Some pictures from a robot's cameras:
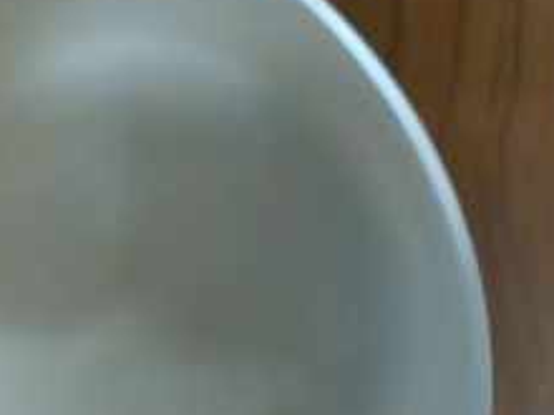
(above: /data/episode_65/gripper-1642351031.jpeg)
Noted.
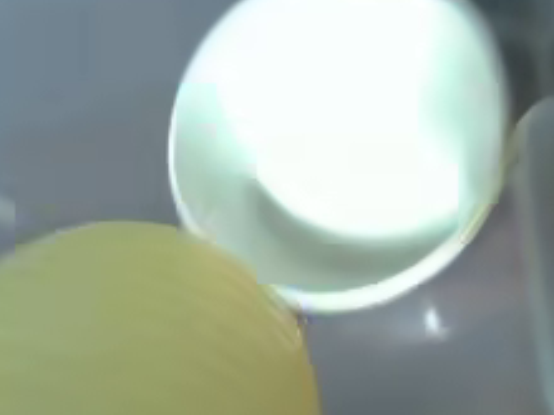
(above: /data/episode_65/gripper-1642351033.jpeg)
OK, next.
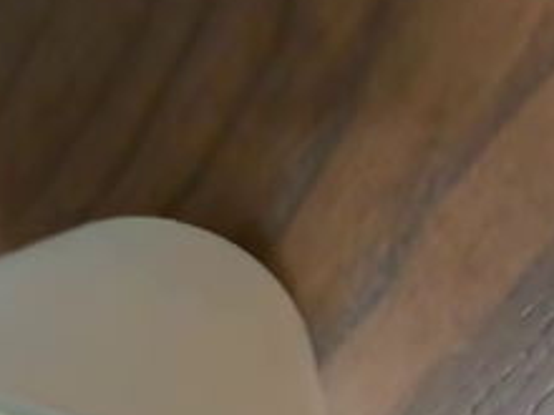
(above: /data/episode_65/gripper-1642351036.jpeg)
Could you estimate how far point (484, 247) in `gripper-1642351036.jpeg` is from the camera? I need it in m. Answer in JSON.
{"value_m": 0.138}
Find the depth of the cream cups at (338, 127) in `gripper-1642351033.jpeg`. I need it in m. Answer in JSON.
{"value_m": 0.326}
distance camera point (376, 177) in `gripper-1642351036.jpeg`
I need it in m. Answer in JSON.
{"value_m": 0.141}
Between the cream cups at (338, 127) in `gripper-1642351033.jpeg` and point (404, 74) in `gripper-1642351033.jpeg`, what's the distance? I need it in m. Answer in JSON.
{"value_m": 0.037}
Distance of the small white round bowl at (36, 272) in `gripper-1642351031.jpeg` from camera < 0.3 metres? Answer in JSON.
{"value": true}
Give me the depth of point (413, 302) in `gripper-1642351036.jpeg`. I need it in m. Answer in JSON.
{"value_m": 0.142}
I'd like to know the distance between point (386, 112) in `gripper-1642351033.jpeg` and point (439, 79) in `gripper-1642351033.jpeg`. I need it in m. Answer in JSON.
{"value_m": 0.031}
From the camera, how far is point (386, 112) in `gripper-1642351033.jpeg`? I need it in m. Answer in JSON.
{"value_m": 0.317}
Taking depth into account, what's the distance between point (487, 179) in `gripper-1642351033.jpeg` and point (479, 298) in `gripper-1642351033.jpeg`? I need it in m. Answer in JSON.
{"value_m": 0.066}
